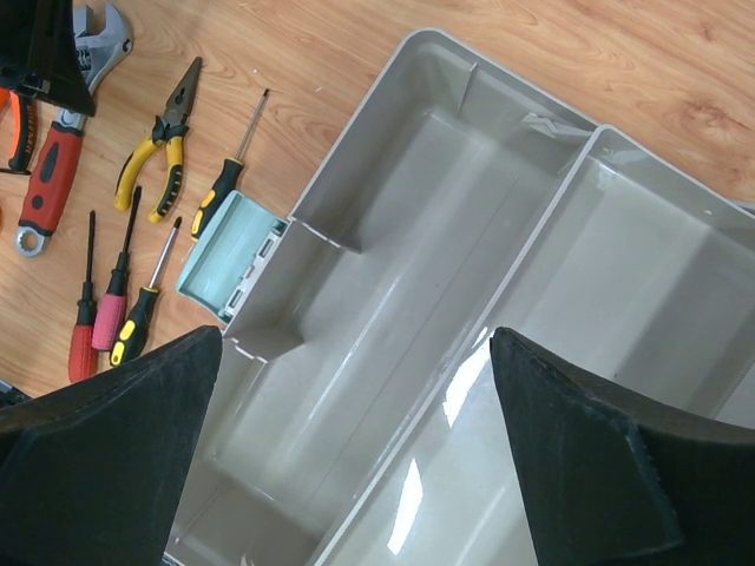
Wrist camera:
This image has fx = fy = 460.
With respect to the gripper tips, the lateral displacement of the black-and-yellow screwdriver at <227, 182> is 130 mm to the left.
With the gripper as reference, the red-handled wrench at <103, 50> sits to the left.
